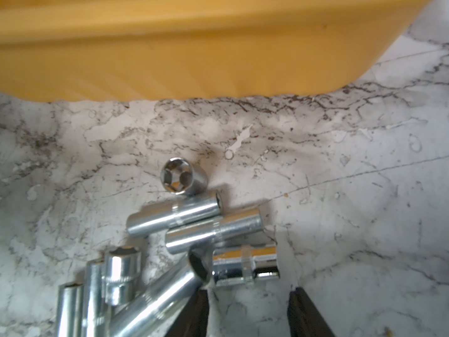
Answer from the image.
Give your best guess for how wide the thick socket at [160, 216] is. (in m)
About 0.013 m.
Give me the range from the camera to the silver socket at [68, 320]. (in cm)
About 10.3 cm.
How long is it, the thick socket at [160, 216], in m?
About 0.052 m.
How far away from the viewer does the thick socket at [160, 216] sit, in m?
About 0.108 m.
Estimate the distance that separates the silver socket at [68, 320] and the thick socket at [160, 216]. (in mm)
About 64 mm.
